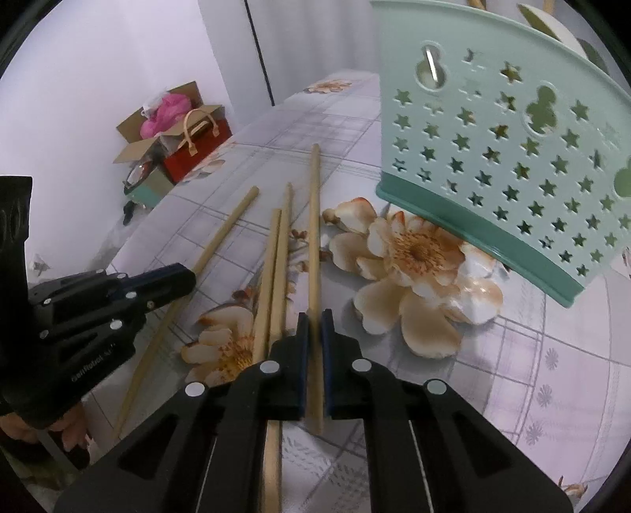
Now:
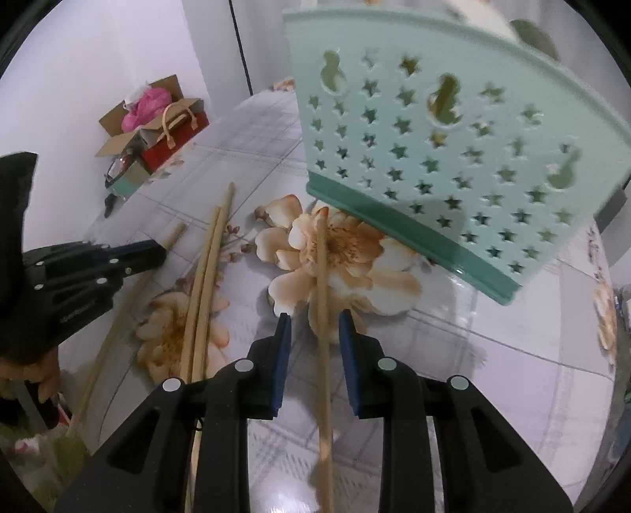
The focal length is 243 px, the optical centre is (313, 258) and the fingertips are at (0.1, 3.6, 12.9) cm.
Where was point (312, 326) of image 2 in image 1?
[408, 341]
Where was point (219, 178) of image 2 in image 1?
[272, 178]
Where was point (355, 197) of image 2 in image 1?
[436, 201]
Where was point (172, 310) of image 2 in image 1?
[230, 329]
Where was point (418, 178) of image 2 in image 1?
[507, 183]
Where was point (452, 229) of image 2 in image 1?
[531, 235]
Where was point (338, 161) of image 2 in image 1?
[422, 162]
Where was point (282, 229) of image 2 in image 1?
[359, 235]
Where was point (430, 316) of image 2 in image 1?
[512, 322]
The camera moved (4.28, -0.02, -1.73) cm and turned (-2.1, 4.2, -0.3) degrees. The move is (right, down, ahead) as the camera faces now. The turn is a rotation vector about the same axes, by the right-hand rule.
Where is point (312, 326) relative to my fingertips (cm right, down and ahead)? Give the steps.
Match in image 1: (408, 341)
Lens distortion: too large to triangulate
Estimated depth ≈ 14.2 cm
Right of the camera = (x - centre x) * depth / focal length = (312 - 313) * 14.2 / 243 = -0.1 cm
Down from the camera = (y - centre y) * depth / focal length = (326 - 258) * 14.2 / 243 = 4.0 cm
From the fingertips = (right, down, depth) - fingertips = (-0.1, 4.0, 14.2) - (0.1, 3.6, 12.9) = (-0.2, 0.4, 1.3) cm
If I closed now, would that point be between the fingertips? maybe
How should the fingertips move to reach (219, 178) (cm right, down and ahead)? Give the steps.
Match in image 1: (272, 178)
Lens distortion: too large to triangulate
Estimated depth ≈ 22.7 cm
Right of the camera ≈ -9.6 cm
Down from the camera ≈ -8.2 cm
From the fingertips = (right, down, depth) - fingertips = (-9.6, -8.2, 22.7) - (0.1, 3.6, 12.9) = (-9.7, -11.8, 9.8) cm
If I closed now, would that point be between the fingertips? no
